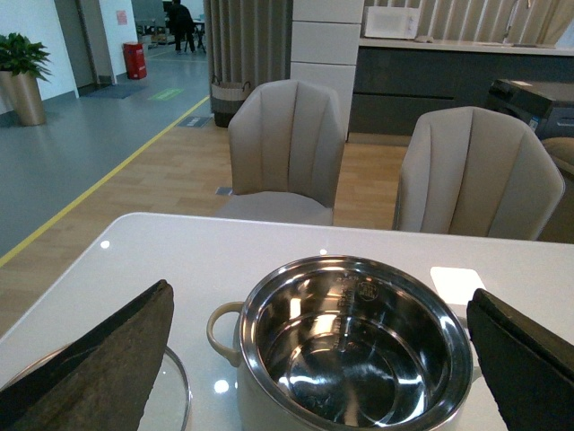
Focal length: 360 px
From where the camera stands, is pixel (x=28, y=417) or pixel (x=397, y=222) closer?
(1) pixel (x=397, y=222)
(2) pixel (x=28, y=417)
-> 2
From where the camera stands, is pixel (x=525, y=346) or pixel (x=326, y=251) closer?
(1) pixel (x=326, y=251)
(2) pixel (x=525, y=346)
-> 2
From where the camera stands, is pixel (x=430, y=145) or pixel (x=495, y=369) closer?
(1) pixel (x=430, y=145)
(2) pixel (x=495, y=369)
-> 2
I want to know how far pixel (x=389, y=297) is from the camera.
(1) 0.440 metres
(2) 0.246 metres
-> 1
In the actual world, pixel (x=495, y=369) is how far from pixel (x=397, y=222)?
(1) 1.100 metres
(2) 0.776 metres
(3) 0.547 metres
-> 1
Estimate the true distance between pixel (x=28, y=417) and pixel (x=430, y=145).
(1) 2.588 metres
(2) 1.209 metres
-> 2
